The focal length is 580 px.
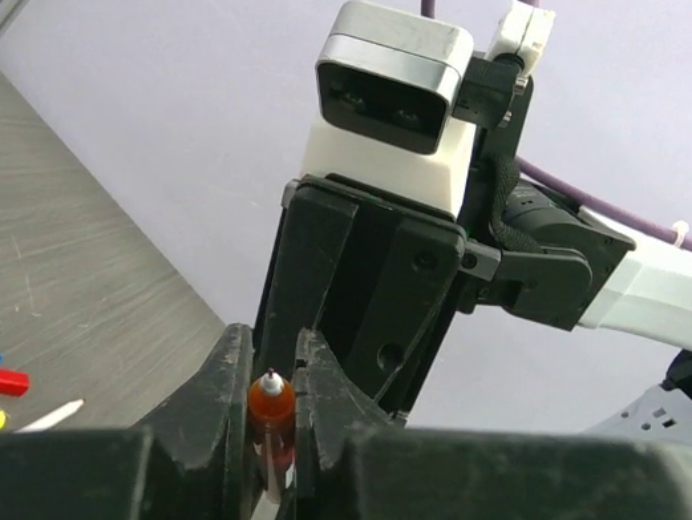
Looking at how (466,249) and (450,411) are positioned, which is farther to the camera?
(450,411)

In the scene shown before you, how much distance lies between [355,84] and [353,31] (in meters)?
0.015

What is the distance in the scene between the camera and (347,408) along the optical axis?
3.52 inches

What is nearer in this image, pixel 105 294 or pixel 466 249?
pixel 466 249

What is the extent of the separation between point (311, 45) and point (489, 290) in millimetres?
507

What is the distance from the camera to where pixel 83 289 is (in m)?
0.529

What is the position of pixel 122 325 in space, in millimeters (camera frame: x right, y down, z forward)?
(-220, 64, 543)

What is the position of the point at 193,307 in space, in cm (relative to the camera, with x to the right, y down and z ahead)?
(-19.0, 5.9, 69.5)

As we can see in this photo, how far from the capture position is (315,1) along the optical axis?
692mm

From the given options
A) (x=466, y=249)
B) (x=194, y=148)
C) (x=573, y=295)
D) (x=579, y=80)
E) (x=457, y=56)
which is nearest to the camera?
(x=457, y=56)

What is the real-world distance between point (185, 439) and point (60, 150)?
72.3 cm

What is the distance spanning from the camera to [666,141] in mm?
677

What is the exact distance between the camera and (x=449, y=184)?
0.204 metres

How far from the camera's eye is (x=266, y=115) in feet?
2.346

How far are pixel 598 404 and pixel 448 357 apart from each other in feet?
0.625

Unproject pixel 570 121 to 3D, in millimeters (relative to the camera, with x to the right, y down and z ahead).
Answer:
(251, -156, 683)

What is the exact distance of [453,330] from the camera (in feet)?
2.440

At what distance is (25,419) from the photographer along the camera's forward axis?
37.0 cm

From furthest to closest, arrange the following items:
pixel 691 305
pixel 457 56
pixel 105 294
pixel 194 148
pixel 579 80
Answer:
pixel 194 148 → pixel 579 80 → pixel 105 294 → pixel 691 305 → pixel 457 56

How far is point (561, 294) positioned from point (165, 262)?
1.775 feet

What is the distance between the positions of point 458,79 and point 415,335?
7.9cm

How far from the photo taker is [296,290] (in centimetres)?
18.9
